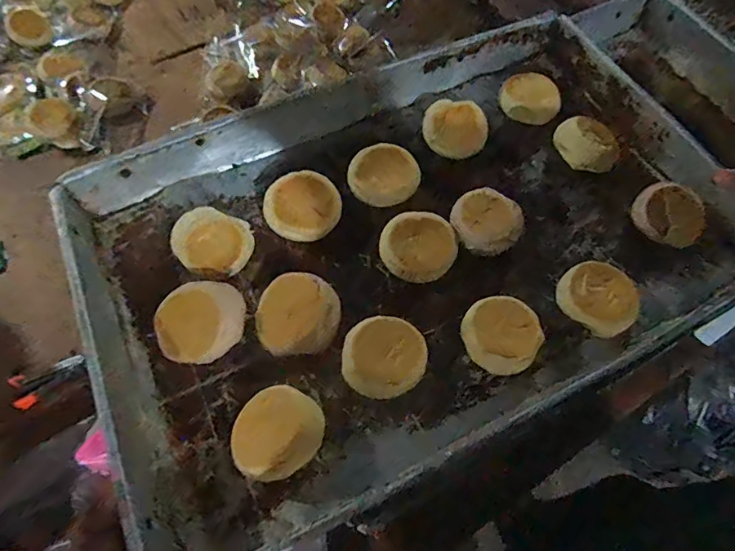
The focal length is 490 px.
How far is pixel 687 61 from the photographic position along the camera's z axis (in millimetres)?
635

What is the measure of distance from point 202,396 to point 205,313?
0.075m

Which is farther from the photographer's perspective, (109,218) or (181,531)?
(109,218)

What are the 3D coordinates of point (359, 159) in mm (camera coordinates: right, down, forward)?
(-7, -130, 549)

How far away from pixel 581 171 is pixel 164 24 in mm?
944

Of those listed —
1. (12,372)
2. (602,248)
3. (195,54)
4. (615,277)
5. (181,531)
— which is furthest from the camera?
(195,54)

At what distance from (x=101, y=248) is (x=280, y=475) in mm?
300

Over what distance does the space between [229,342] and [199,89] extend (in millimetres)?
680

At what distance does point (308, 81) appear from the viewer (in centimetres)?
90.4

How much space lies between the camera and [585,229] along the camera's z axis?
52.0 cm

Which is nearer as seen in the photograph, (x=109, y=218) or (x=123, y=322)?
(x=123, y=322)

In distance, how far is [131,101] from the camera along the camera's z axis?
97.9 centimetres

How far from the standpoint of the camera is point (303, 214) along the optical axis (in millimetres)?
518

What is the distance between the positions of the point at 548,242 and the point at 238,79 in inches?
28.33

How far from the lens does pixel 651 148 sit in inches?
21.92

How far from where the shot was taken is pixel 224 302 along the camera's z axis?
485 millimetres

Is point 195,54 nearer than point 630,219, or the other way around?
point 630,219

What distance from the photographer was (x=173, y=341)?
46.7 cm

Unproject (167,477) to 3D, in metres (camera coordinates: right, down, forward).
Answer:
(-0.161, 0.165, 0.427)

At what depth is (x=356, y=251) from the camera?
1.735 ft

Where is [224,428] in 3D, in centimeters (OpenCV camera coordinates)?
(-12.2, 13.3, 44.7)

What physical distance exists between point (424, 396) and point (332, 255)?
0.180m

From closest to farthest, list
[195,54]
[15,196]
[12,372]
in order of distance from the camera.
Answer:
[12,372] < [15,196] < [195,54]
